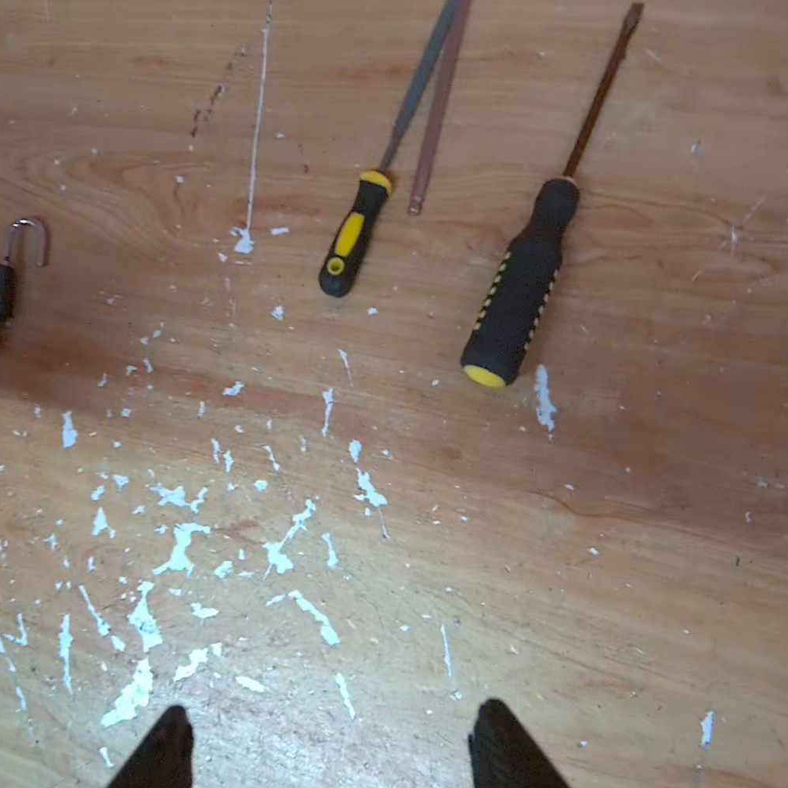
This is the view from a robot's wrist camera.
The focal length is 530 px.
Q: State the gripper-frame displacement from the fingertips to the dark screwdriver @ 518,295. (in meters)
A: 0.081 m right / 0.034 m up / 0.163 m forward
